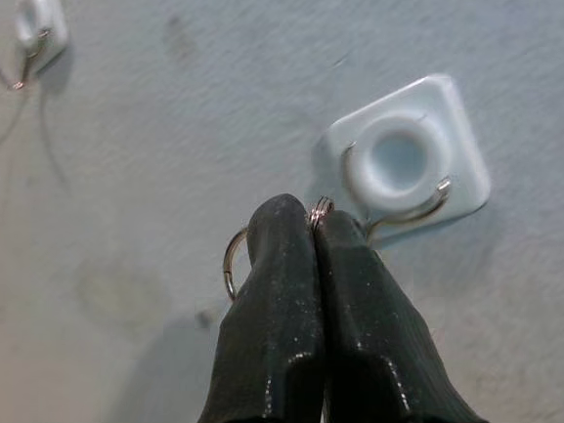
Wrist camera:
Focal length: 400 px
Operator: Nearer to camera: the surface at (223,356), or the surface at (312,130)?
Robot: surface at (223,356)
Operator: what is distance of the surface at (65,213) to the camera
Answer in cm. Just the number.
Robot: 23
Operator: So how far is the surface at (334,176) from the surface at (142,389) in cm? Just the number.
Robot: 16
Operator: i need the depth for the surface at (471,305)
Answer in cm. Just the number.
Robot: 12
Operator: Which one is less deep in the scene, the surface at (150,33) or the surface at (334,176)?
Robot: surface at (334,176)
Operator: how far away is the surface at (142,389) from the camera in this shot
Answer in cm. Just the number.
Robot: 21
Operator: Give an estimate of the distance between the surface at (65,213) and the surface at (223,356). Answer in cm. Just the number.
Robot: 20
Operator: If you stretched a string from the surface at (471,305) straight to the surface at (312,130), how long would it be in cm? Just the number.
Robot: 8
